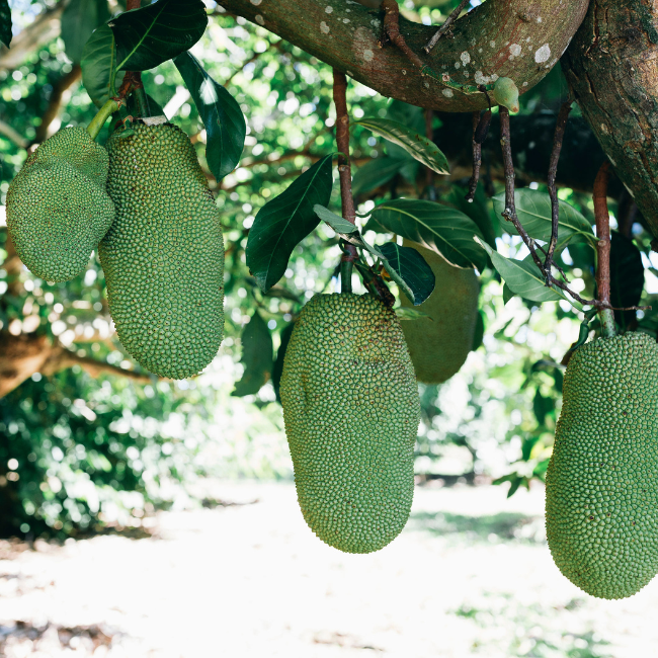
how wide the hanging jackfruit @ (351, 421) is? 0.16 m.
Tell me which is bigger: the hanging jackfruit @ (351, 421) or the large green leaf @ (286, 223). The hanging jackfruit.
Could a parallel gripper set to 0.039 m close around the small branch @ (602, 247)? Yes.
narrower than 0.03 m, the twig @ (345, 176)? Yes.
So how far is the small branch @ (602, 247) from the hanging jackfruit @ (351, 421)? 0.40 m.
